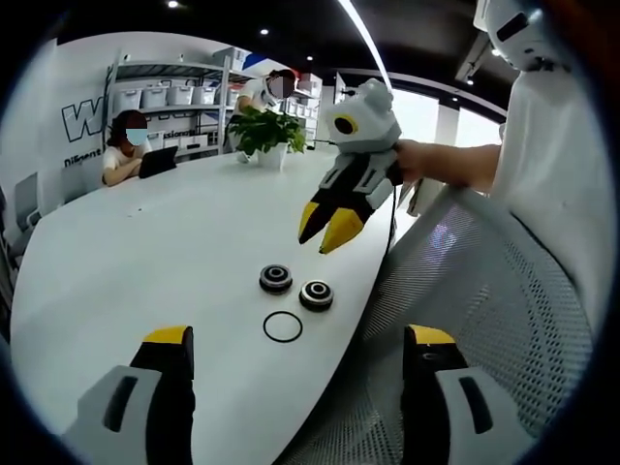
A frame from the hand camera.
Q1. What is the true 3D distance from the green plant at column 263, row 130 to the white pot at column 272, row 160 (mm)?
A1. They're about 154 millimeters apart.

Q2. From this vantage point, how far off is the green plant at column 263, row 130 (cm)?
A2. It's 81.1 centimeters away.

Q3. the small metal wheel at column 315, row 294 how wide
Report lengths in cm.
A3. Something like 4.1 centimeters.

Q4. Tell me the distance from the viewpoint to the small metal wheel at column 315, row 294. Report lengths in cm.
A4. The camera is 24.4 centimeters from the small metal wheel at column 315, row 294.

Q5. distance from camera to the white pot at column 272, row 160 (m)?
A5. Roughly 0.913 meters.

